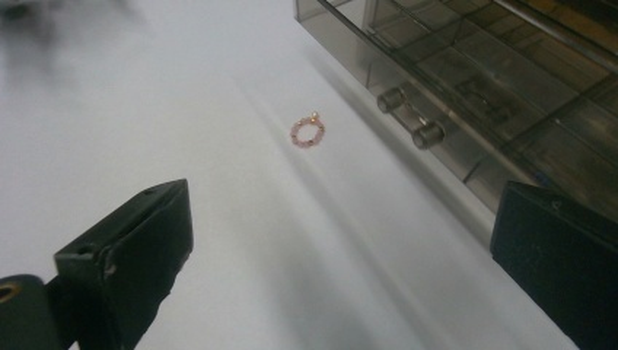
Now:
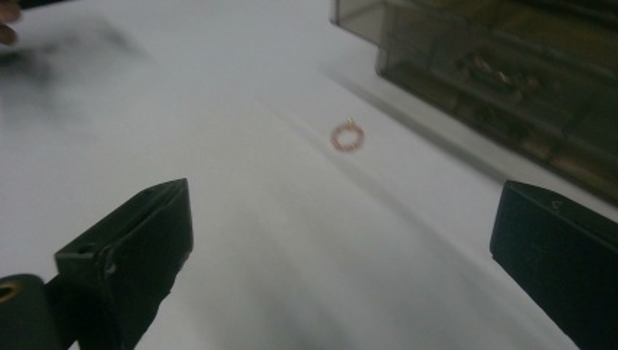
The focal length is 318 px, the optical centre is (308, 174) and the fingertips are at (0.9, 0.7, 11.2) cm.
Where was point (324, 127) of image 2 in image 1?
[287, 119]
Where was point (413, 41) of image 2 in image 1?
[389, 37]
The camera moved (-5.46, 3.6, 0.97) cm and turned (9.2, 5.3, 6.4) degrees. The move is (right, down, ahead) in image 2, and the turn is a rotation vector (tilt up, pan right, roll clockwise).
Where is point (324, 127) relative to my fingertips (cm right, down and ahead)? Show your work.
Same point in image 1: (287, 119)
Lens distortion: small
Without the rotation = (287, 119) rotated by (-9.2, -5.3, -6.4) degrees = (255, 175)
Disparity in x = 255 - 324 = -69 px
Pixels from centre = 255 - 308 = -53 px
Depth = (focal length · move right - pixels from centre · move ahead) / disparity = (318 · (-5.46) - (-53) · 0.97) / (-69) = (-1736.28 - (-51.41)) / (-69) = -1684.87 / (-69) = 24.4 cm
Right of the camera = (x - centre x) · depth / focal length = (324 - 308) · 24.4 / 318 = 1.2 cm
Down from the camera = (y - centre y) · depth / focal length = (127 - 174) · 24.4 / 318 = -3.6 cm
Offset = (right, down, depth) - fingertips = (1.2, -3.6, 24.4) - (0.9, 0.7, 11.2) = (0.3, -4.3, 13.2) cm
Would closing now pinch that exact spot? no
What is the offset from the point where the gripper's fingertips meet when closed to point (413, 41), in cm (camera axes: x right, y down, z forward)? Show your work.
Same point in image 1: (389, 37)
Lens distortion: small
Without the rotation = (389, 37) rotated by (-9.2, -5.3, -6.4) degrees = (343, 90)
Disparity in x = 343 - 413 = -70 px
Pixels from centre = 343 - 308 = 35 px
Depth = (focal length · move right - pixels from centre · move ahead) / disparity = (318 · (-5.46) - 35 · 0.97) / (-70) = (-1736.28 - 33.95) / (-70) = -1770.23 / (-70) = 25.3 cm
Right of the camera = (x - centre x) · depth / focal length = (413 - 308) · 25.3 / 318 = 8.4 cm
Down from the camera = (y - centre y) · depth / focal length = (41 - 174) · 25.3 / 318 = -10.6 cm
Offset = (right, down, depth) - fingertips = (8.4, -10.6, 25.3) - (0.9, 0.7, 11.2) = (7.5, -11.3, 14.1) cm
Would closing now pinch that exact spot? no
